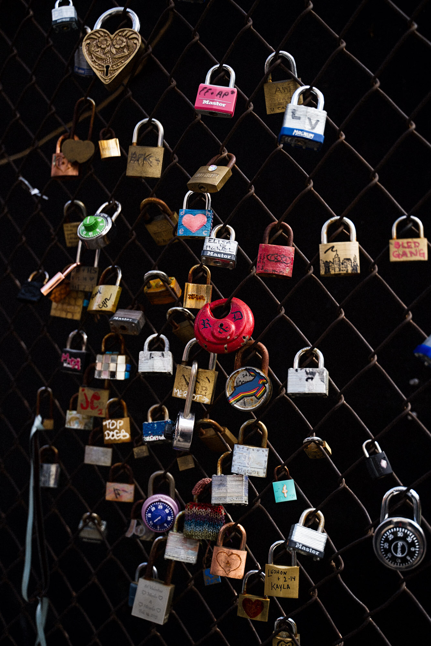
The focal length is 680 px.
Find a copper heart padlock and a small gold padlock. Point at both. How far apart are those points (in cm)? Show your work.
Copper heart padlock: pixel (80, 144), depth ≈ 83.6 cm
Small gold padlock: pixel (279, 87), depth ≈ 71.0 cm
Difference across the image ≈ 23.6 cm
Depth difference = 83.6 - 71.0 = 12.6 cm
Total distance = √(difference across the image² + depth difference²) = √(23.6² + 12.6²) = 26.8 cm
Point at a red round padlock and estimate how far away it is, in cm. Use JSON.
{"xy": [224, 327], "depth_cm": 70.6}
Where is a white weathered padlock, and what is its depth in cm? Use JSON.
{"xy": [303, 122], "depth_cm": 66.7}
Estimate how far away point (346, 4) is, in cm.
87.0
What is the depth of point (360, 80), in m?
0.87
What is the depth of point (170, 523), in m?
0.77
